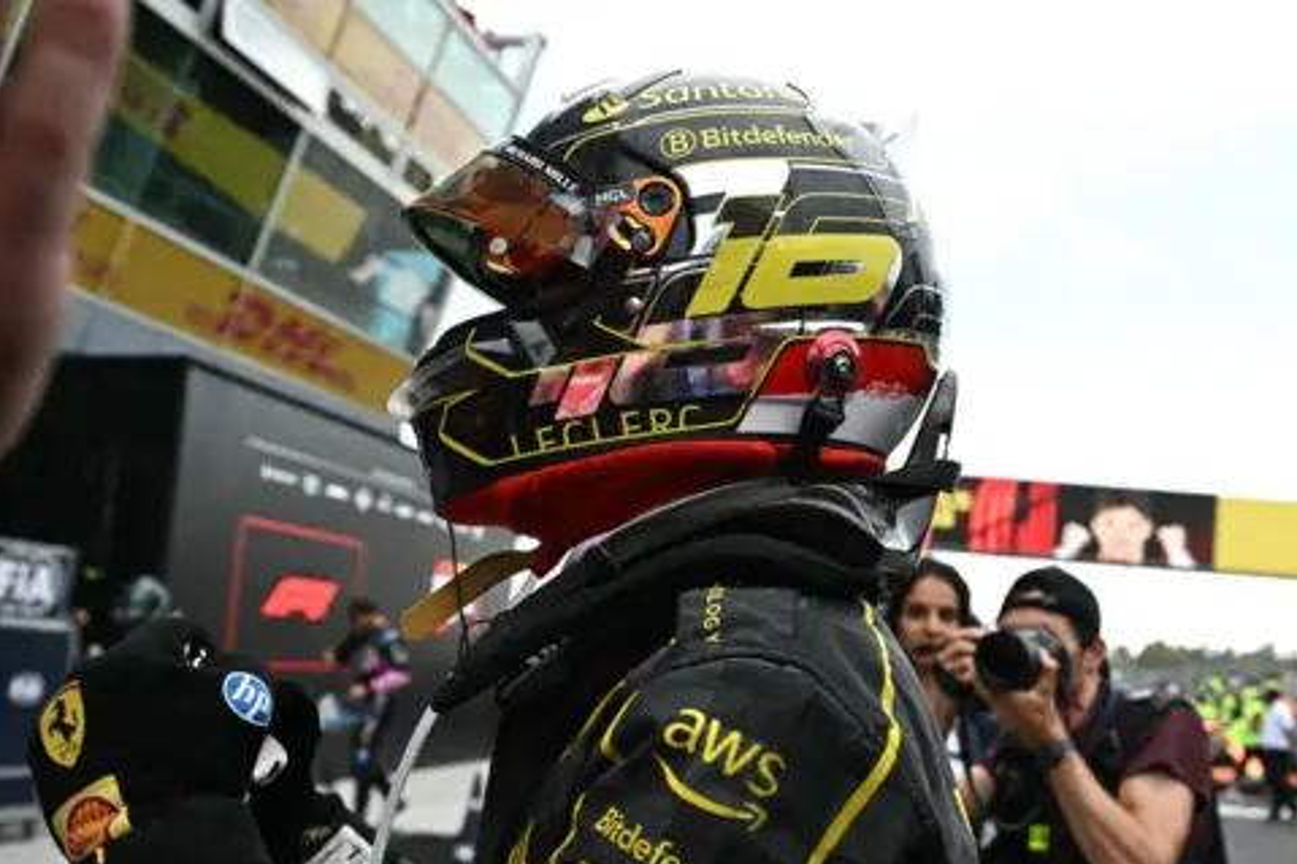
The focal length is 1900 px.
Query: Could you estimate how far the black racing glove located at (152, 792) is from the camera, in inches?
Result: 37in
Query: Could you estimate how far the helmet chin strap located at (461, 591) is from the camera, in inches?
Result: 45in
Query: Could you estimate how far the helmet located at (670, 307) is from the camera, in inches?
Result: 43in
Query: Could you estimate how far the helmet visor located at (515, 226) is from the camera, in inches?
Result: 44in
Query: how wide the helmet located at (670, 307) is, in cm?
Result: 24cm
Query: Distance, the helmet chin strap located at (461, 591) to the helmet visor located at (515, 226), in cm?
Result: 22cm
